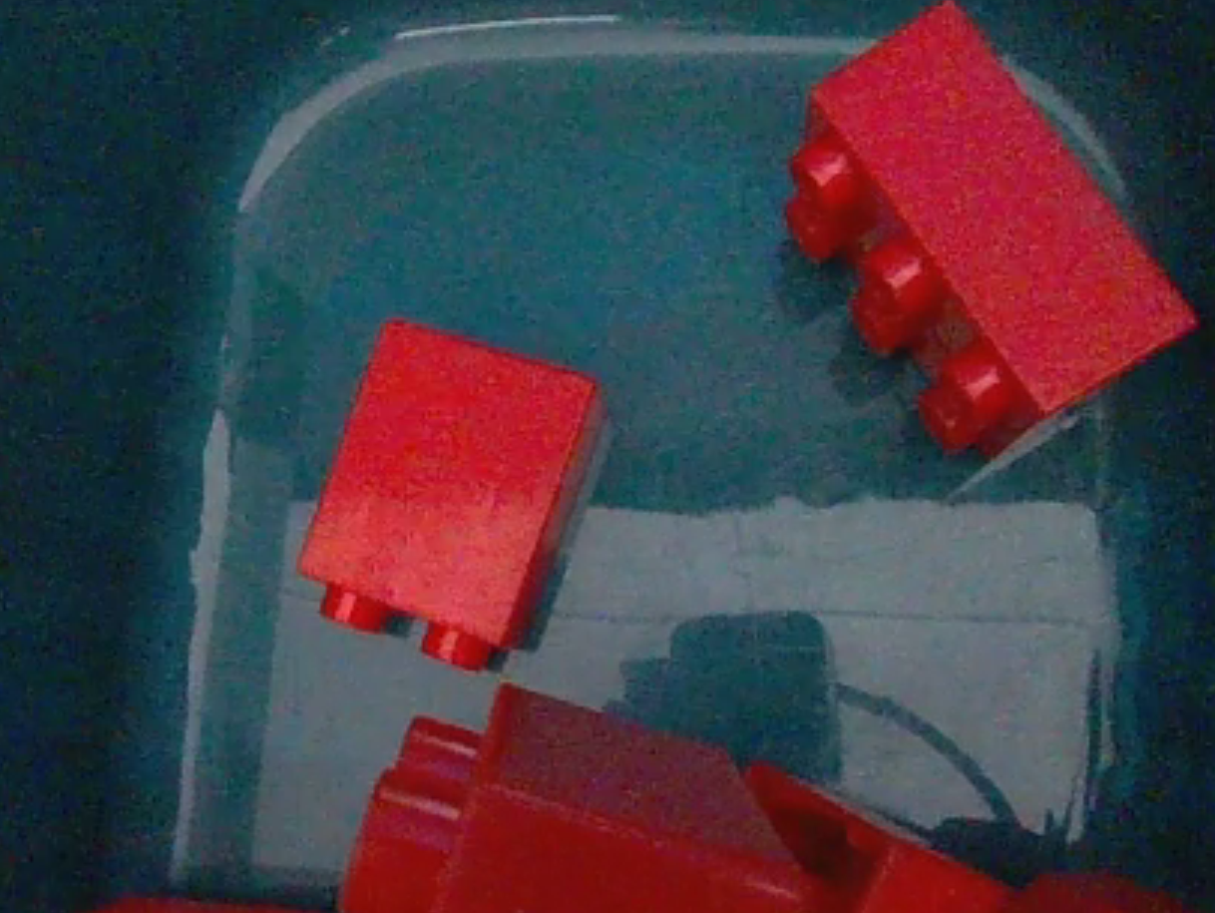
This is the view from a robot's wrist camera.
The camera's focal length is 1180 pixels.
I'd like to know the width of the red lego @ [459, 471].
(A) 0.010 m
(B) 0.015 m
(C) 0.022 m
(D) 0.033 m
(D)
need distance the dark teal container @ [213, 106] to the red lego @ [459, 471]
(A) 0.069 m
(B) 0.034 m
(A)
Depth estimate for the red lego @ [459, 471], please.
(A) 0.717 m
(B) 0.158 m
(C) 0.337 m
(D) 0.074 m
(B)
